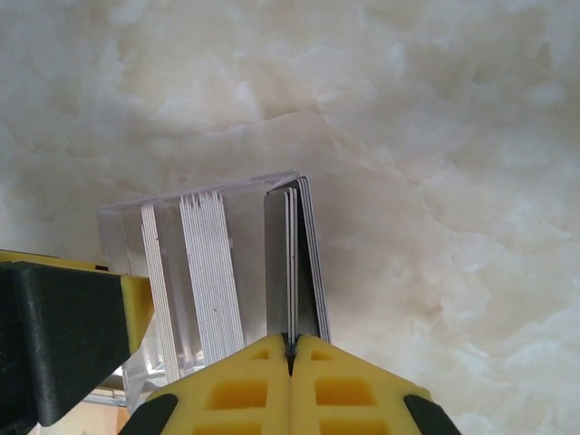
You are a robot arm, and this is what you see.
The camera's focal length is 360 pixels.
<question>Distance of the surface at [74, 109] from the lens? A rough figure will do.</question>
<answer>approx. 0.22 m</answer>
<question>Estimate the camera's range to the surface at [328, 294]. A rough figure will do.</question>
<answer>approx. 0.20 m</answer>
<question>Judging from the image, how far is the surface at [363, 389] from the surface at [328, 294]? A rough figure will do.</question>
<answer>approx. 0.14 m</answer>
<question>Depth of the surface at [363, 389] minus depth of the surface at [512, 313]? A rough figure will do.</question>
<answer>approx. -0.13 m</answer>
